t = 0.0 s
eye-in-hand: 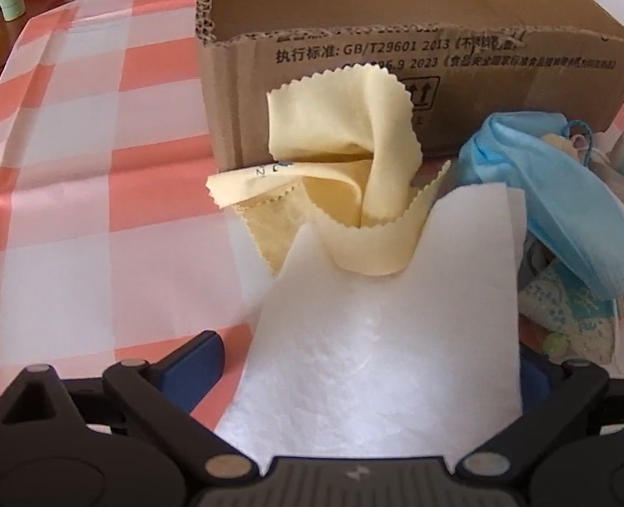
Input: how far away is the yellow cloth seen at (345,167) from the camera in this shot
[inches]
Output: About 6.3 inches
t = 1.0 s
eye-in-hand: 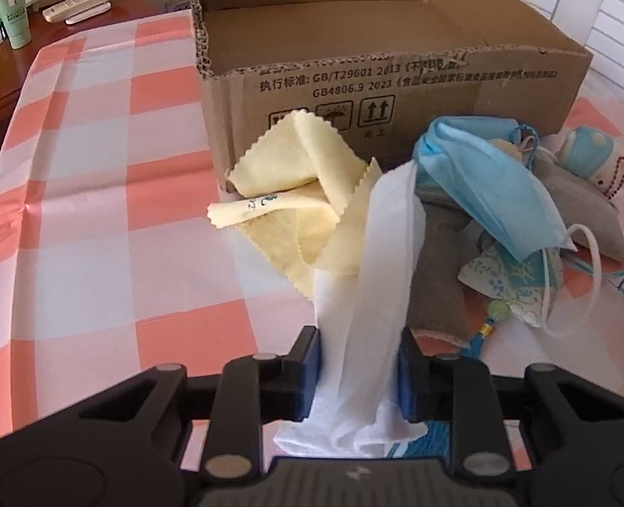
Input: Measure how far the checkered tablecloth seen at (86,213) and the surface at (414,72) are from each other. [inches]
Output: About 7.8 inches
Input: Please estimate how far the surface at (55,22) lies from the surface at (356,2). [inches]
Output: About 17.4 inches
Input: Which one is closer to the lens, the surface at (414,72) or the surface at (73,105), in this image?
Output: The surface at (414,72)
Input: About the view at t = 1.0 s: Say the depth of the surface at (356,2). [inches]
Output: About 15.7 inches
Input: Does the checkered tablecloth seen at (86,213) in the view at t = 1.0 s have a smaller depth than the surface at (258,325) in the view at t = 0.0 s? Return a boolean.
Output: False
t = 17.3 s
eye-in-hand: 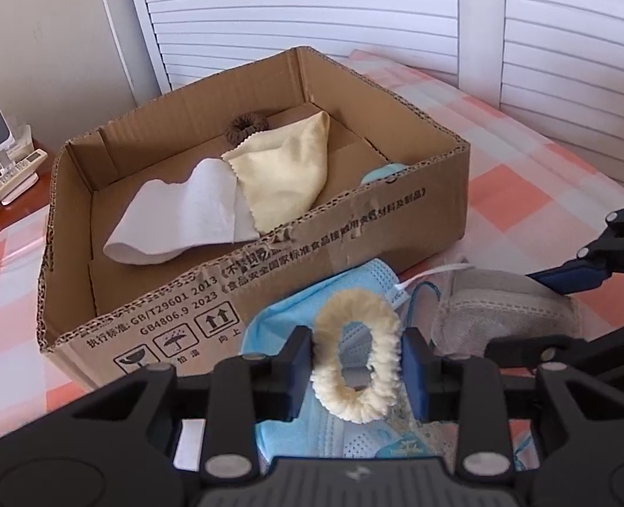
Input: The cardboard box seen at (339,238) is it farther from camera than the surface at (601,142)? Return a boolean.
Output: False
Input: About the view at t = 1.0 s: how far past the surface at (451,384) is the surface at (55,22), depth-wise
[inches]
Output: About 15.8 inches
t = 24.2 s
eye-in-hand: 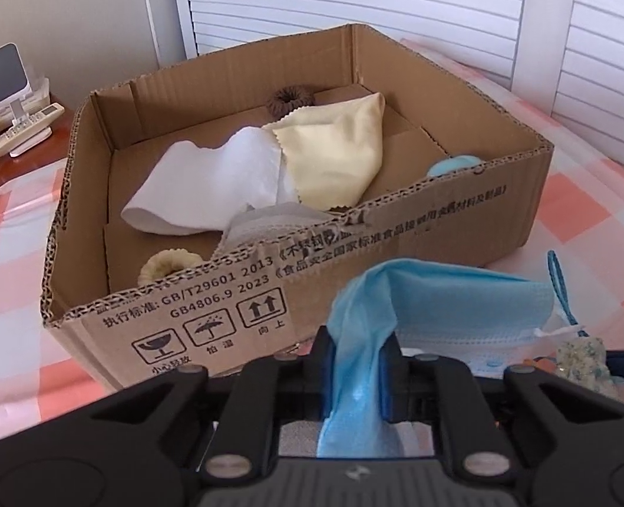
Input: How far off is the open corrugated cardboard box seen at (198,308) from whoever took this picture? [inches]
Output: About 6.7 inches
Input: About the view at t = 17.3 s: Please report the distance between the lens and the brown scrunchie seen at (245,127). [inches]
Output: About 16.0 inches
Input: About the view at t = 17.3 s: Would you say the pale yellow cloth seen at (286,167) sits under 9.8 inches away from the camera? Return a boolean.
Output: False
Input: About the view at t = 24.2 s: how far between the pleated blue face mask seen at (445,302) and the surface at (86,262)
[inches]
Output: About 7.1 inches
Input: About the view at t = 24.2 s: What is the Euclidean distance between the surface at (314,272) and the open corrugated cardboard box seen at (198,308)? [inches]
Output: About 2.0 inches
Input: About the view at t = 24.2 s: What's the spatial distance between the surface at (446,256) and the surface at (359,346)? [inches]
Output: About 4.3 inches
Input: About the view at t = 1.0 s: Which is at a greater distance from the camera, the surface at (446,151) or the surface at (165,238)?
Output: The surface at (165,238)
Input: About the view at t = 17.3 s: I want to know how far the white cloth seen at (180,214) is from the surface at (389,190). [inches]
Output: About 6.3 inches
